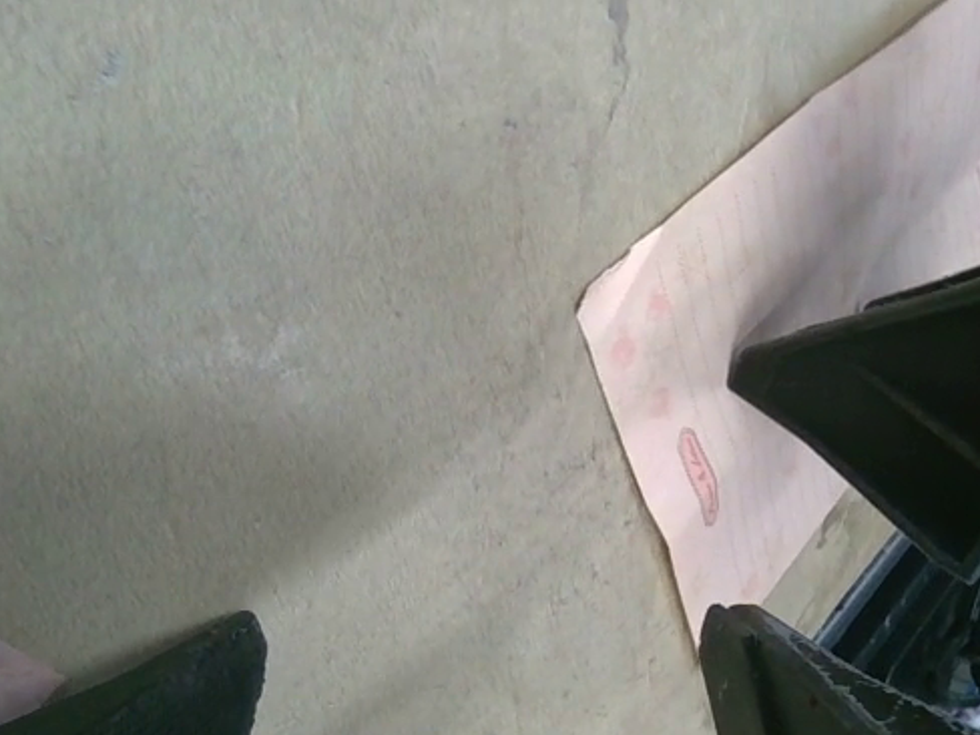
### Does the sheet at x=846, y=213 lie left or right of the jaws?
Right, judging by the image.

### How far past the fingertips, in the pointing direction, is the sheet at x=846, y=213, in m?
0.15 m forward.

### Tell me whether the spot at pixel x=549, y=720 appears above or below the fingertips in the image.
In the image, the spot at pixel x=549, y=720 is below the fingertips.

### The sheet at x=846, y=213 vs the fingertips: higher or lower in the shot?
In the shot, the sheet at x=846, y=213 appears higher than the fingertips.

